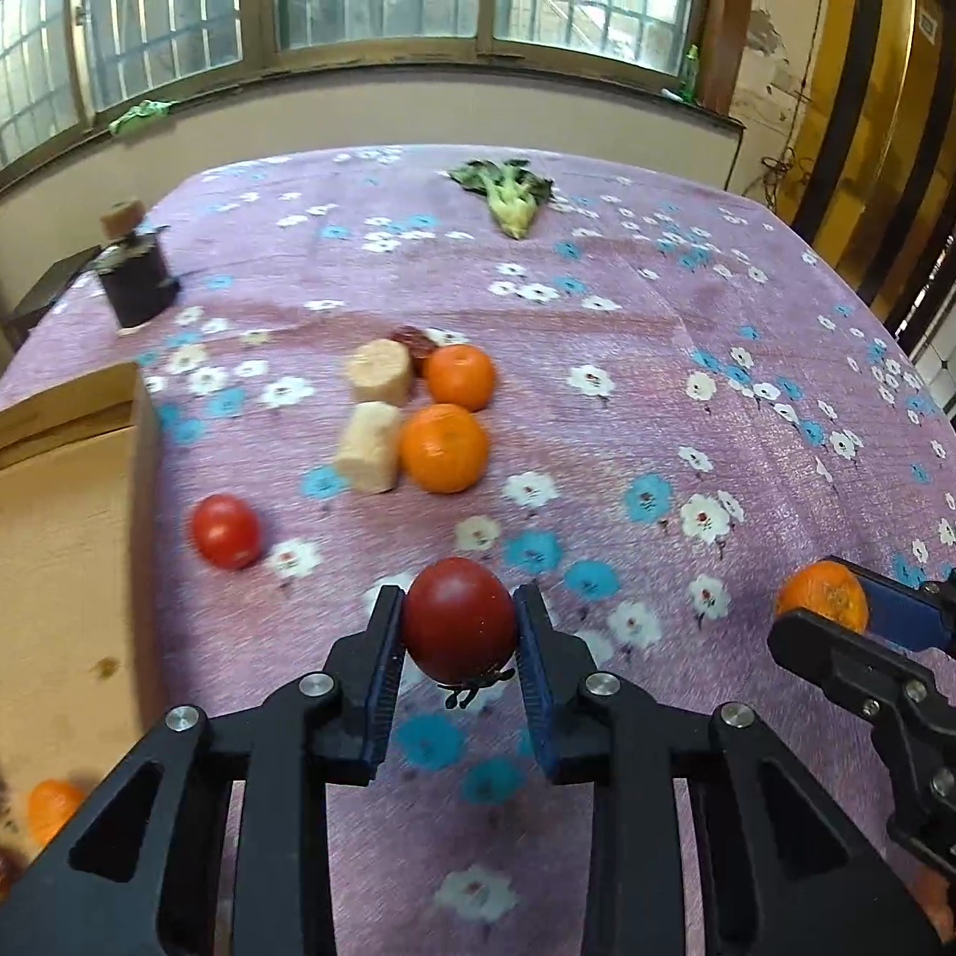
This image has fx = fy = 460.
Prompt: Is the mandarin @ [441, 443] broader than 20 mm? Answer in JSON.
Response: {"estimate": true}

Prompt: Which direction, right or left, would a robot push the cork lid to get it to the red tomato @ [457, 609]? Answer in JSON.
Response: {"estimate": "right"}

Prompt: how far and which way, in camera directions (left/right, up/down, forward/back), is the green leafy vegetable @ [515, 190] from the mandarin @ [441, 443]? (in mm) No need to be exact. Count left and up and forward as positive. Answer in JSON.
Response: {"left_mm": -57, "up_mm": 247, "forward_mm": 171}

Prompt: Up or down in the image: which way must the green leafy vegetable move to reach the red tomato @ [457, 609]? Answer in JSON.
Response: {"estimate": "down"}

